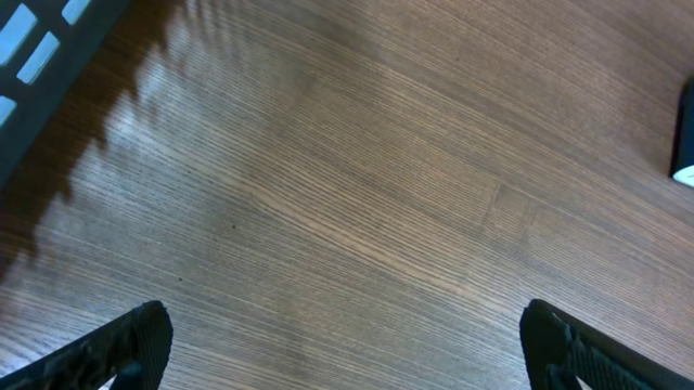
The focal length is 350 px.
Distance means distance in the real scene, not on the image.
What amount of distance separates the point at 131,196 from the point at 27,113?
0.07m

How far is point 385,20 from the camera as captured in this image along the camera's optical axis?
268 mm

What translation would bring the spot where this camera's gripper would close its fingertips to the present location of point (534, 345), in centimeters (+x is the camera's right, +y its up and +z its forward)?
(4.8, -0.4, -0.6)

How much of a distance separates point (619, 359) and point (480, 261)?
0.21m

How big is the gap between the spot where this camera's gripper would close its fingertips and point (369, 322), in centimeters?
15.5

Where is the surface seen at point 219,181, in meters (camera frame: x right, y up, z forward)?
(-0.083, 0.010, 0.228)

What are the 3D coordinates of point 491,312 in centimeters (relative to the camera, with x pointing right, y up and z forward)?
(10.7, -8.7, 26.2)

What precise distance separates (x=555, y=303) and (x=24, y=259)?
1.182 ft

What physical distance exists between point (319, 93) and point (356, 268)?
0.12 m

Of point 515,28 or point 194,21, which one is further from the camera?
point 515,28

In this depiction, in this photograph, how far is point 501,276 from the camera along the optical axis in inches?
10.51

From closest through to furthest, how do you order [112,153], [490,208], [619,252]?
[112,153]
[490,208]
[619,252]

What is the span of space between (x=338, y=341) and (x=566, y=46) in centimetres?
31.1

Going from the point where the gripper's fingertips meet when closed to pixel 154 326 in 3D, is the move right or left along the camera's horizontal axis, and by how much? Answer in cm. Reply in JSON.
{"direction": "left", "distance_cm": 4.8}

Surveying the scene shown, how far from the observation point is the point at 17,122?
6.98 inches

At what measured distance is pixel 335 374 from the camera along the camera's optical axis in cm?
23.2

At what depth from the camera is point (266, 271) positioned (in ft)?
0.75

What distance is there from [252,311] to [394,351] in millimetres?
101

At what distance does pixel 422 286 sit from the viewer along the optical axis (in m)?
0.25

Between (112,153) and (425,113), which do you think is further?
(425,113)

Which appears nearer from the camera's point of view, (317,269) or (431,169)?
(317,269)

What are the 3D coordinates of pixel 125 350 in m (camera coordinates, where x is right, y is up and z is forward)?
(-0.049, -0.034, 0.077)

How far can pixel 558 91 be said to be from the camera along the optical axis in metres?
0.30

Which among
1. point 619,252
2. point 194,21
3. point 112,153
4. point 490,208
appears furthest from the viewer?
point 619,252

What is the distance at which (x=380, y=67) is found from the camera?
0.863 feet

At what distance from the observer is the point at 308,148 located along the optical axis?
0.800 ft

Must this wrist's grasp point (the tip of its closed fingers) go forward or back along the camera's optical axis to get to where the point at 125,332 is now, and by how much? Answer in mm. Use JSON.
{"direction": "back", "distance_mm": 18}
